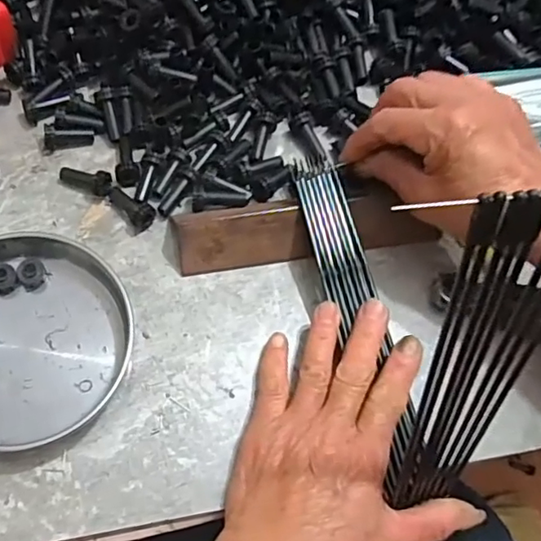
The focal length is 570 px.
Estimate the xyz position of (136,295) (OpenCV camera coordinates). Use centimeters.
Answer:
(-9.5, 1.9, 38.0)

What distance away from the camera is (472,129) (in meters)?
0.354

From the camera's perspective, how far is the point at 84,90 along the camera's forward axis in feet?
1.498

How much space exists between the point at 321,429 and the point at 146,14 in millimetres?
342

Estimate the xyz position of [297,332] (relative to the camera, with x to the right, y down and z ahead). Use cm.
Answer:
(1.2, 4.3, 38.6)

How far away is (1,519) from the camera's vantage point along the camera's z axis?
302 mm

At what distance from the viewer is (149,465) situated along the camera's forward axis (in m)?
0.331

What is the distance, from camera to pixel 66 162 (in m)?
0.421

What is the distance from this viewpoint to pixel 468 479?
4.075 ft

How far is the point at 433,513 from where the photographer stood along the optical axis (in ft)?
1.093

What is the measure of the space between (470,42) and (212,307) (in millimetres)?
296

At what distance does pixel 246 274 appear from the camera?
15.88 inches

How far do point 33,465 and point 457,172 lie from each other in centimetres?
29.8

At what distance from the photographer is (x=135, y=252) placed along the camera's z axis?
39.6 centimetres

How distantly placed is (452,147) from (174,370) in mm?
205

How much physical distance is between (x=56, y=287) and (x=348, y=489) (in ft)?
0.733

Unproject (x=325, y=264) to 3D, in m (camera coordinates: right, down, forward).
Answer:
(0.030, -0.001, 0.390)
